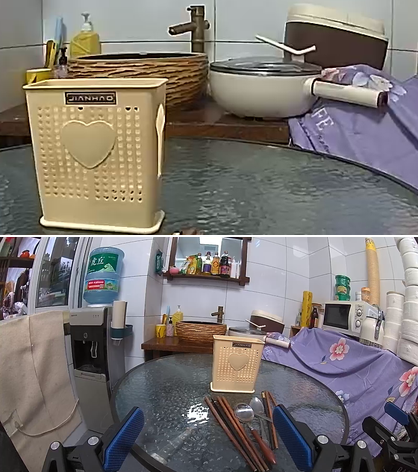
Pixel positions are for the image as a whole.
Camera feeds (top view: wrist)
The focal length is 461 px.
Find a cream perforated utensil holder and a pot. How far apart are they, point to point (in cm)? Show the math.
Cream perforated utensil holder: at (99, 157), depth ≈ 46.7 cm
Pot: at (262, 93), depth ≈ 103.4 cm
Gap in the image plane ≈ 31.4 cm
Depth gap = 103.4 - 46.7 = 56.7 cm
Distance = sqrt(gap in the image plane^2 + depth gap^2) = sqrt(31.4^2 + 56.7^2) = 64.8 cm
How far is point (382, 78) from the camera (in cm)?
100.5
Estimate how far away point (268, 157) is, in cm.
78.1
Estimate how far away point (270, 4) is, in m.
1.416
